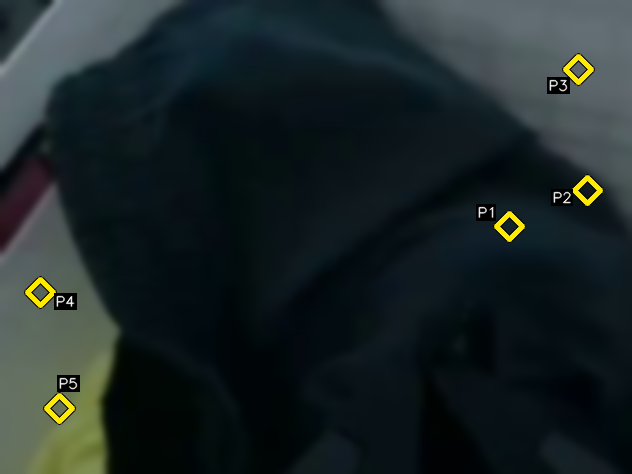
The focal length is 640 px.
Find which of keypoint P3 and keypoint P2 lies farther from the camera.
keypoint P3
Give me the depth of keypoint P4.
0.319 metres
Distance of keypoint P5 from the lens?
0.337 metres
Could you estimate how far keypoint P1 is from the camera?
0.185 metres
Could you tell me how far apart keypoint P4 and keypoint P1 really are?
0.237 metres
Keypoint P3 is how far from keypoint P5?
0.299 metres
